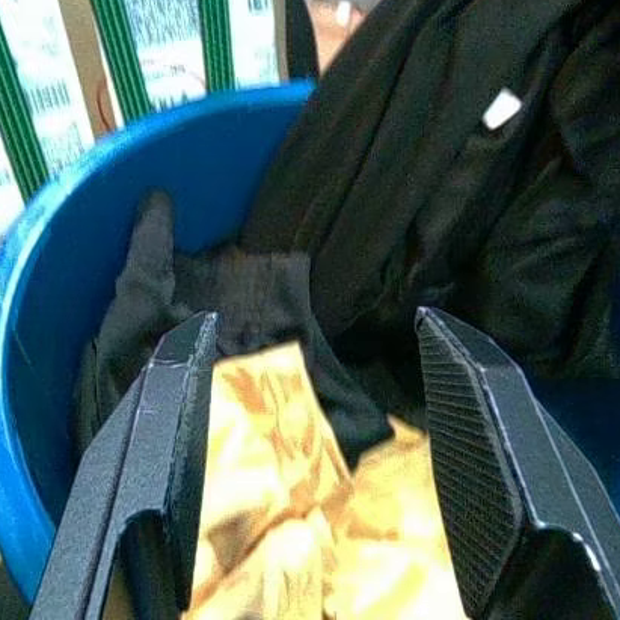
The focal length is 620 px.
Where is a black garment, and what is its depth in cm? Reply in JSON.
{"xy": [418, 205], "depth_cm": 28.1}
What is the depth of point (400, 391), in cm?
31.1
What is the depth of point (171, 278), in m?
0.276
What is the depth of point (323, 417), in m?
0.267
